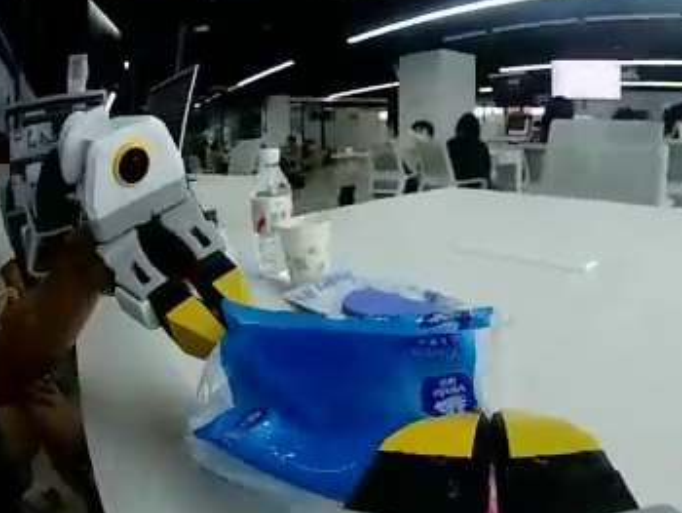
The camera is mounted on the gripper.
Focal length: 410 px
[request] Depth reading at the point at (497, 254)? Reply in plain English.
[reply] 0.60 meters.
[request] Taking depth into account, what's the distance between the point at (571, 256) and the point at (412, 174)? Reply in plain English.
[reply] Around 3.21 meters.
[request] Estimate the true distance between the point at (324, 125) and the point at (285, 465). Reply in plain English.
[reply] Just about 5.82 meters.
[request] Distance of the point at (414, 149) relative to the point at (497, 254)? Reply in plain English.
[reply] It's about 3.11 meters.
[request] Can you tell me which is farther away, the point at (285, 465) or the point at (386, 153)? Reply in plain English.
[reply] That would be the point at (386, 153).
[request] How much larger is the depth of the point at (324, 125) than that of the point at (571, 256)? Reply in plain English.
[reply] About 5.11 meters further away.
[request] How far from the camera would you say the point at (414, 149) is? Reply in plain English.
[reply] I'd say 3.53 meters.
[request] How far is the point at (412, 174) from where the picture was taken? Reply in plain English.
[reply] Around 3.65 meters.
